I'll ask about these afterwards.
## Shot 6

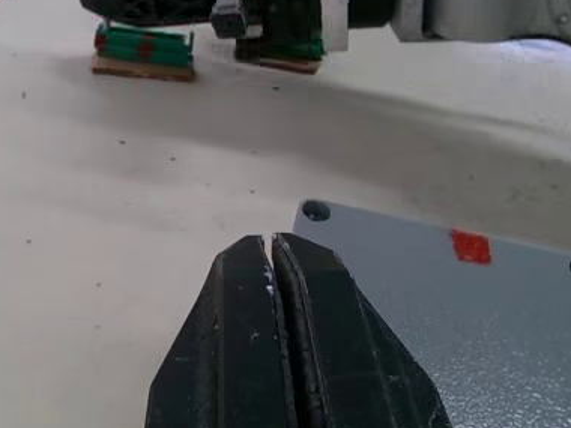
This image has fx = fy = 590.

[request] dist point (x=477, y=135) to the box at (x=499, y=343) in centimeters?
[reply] 18.3cm
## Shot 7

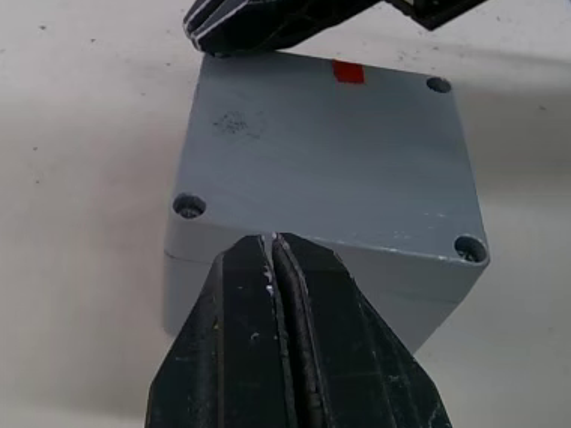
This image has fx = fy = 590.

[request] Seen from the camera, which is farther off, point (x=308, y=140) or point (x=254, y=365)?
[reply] point (x=308, y=140)
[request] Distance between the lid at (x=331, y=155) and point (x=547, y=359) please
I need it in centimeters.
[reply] 11.0cm
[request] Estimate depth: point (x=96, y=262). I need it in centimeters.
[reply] 19.0cm
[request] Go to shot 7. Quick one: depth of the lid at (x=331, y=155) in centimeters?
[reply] 15.4cm
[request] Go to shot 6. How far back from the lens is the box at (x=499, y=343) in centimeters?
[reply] 13.4cm
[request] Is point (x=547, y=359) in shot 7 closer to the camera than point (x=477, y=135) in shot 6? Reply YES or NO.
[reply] YES
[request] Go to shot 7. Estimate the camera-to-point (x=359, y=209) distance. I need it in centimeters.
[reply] 14.3cm
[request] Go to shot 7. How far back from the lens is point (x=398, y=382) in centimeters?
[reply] 6.6cm
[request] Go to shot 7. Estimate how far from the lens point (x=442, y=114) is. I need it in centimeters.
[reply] 17.0cm
